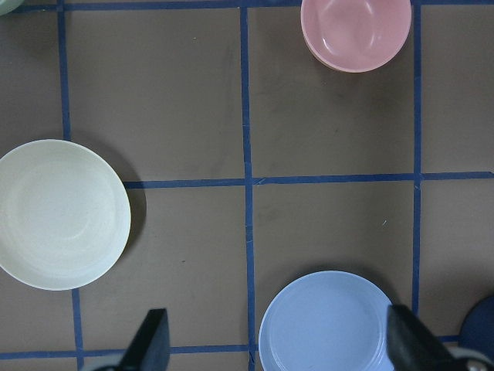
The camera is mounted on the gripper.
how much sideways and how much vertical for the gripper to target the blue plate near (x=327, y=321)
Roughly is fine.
4 inches to the right and 7 inches down

